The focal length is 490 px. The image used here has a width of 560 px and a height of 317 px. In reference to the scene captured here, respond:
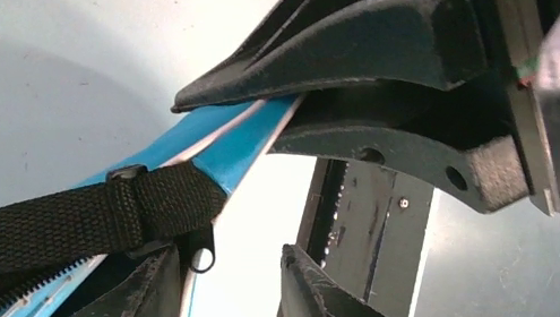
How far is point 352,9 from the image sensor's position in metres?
0.126

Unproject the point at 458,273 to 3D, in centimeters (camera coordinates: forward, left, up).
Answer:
(54.2, -19.4, -12.6)

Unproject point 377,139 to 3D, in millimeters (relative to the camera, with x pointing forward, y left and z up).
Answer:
(150, -29, 5)

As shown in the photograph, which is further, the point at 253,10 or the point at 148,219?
the point at 253,10

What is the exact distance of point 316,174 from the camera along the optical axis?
44.9cm

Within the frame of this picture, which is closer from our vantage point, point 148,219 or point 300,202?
point 148,219

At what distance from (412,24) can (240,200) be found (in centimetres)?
30.5

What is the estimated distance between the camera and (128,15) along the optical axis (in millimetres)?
360

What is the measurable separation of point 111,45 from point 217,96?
8.28 inches

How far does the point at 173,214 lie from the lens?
13.2cm

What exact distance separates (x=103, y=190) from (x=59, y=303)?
33 millimetres

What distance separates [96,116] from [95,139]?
0.056 ft

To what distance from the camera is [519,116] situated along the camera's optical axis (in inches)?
4.56

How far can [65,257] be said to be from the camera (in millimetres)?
116

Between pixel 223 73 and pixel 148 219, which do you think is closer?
pixel 148 219

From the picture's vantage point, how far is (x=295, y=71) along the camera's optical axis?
0.152m

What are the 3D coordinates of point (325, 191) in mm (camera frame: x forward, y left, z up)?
(454, -41, -31)

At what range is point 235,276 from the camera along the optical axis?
1.294 ft

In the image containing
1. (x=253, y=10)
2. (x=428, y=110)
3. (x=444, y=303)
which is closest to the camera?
(x=428, y=110)

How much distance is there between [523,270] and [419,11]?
0.589 m

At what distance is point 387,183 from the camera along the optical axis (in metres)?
0.491

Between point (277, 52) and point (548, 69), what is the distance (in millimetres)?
96

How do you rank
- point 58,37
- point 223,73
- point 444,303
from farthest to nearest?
point 444,303
point 58,37
point 223,73
